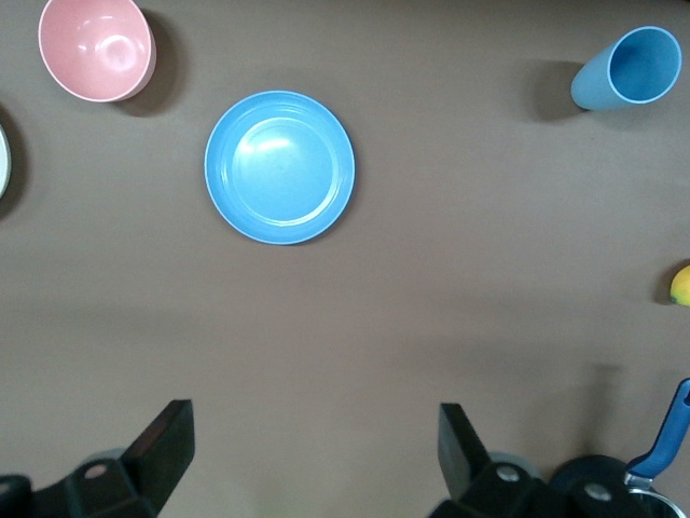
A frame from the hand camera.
How long would a straight line from the point at (553,337) to the point at (323,442) be?
1. 0.179m
2. 0.378m
-> 2.
How long would a straight line from the point at (78,70) to the point at (381,300) be?
1. 0.500m
2. 0.275m
3. 0.907m
4. 1.647m
-> 1.
How long would a straight line from the point at (598,155) to the point at (594,458) be?
1. 0.106m
2. 0.172m
3. 0.448m
4. 0.277m
-> 3.
